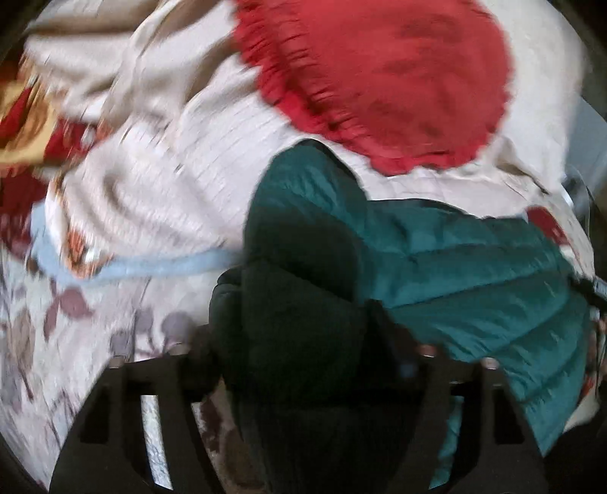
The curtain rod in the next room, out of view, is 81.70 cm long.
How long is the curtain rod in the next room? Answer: The curtain rod is 81.70 cm long.
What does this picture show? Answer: It shows a close view of a dark green, padded garment in front of dark gripper fingers, with a round red cushion and pale cloth behind it.
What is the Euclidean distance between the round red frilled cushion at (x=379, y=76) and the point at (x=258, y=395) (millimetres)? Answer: 268 millimeters.
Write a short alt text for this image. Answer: A robot gripper's fingers in front of a puffy garment lying among fabrics and a frilled cushion.
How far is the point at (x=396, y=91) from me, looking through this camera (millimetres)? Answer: 190 millimeters.
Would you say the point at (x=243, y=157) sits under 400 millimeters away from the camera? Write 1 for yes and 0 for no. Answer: 1
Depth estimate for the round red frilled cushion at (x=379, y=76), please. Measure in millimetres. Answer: 178 millimeters.
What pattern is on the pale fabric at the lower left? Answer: It has a pattern of leaves and stems in muted grey and brownish tones.
